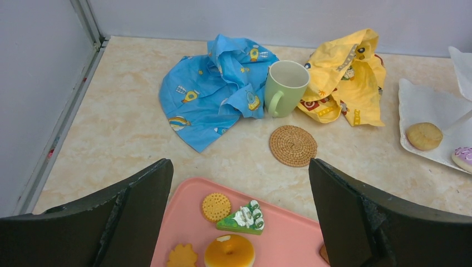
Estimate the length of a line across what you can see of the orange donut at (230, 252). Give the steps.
Physical span: about 6.6 cm
Edges: (206, 250), (254, 250)
Span in the image = 254 - 206 = 48 px
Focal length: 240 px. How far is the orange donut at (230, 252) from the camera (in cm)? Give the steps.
Distance from the camera = focal length * physical span / span in the image = 240 * 6.6 / 48 = 33.0 cm
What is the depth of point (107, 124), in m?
0.476
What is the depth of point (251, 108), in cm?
48.0
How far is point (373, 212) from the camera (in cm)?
7.7
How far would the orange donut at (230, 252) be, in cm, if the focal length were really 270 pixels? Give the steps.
Distance from the camera = focal length * physical span / span in the image = 270 * 6.6 / 48 = 37.1 cm
